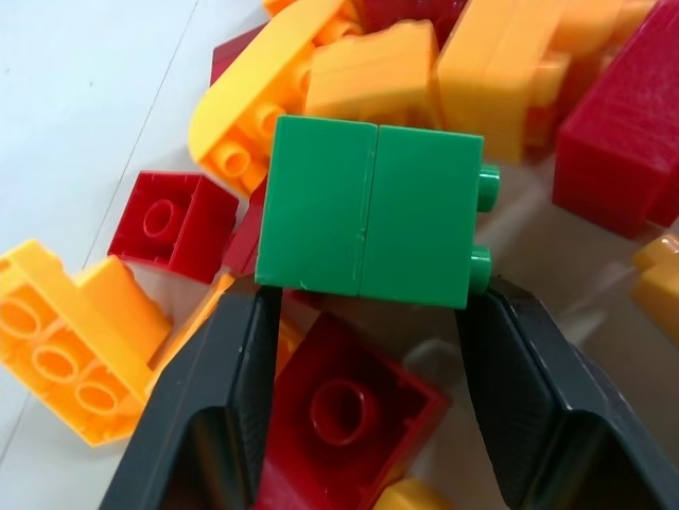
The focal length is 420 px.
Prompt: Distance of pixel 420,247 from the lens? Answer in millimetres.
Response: 76 millimetres.

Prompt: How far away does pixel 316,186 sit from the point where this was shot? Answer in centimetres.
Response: 7.9 centimetres.

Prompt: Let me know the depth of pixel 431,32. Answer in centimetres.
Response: 9.1 centimetres.

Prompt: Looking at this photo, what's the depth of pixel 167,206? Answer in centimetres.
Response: 12.8 centimetres.

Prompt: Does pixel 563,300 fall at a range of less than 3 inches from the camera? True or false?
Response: False.

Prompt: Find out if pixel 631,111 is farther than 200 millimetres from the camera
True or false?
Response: False.

